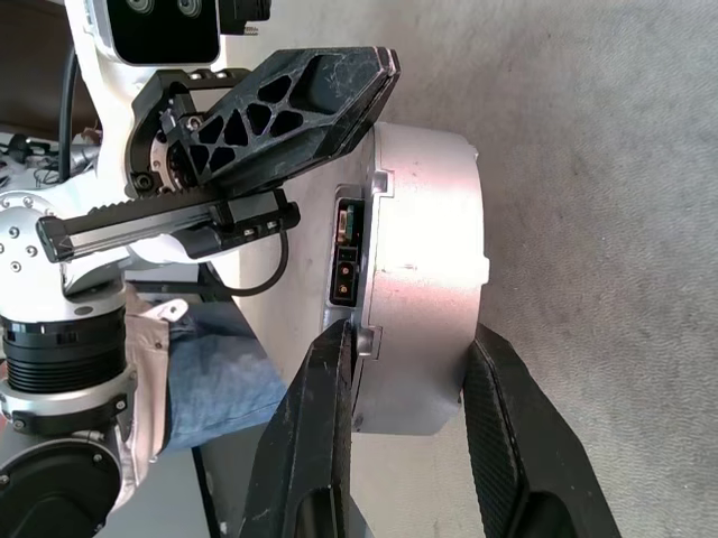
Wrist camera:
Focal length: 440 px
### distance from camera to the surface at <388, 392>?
about 9.2 cm

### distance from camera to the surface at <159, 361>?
about 82.0 cm

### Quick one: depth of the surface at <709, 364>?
about 10.5 cm

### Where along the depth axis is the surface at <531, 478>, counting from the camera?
about 6.1 cm

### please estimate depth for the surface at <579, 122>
about 13.4 cm

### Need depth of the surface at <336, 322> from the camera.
about 9.6 cm

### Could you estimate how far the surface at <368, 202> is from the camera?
about 9.3 cm

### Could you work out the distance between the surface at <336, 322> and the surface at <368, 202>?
about 2.7 cm

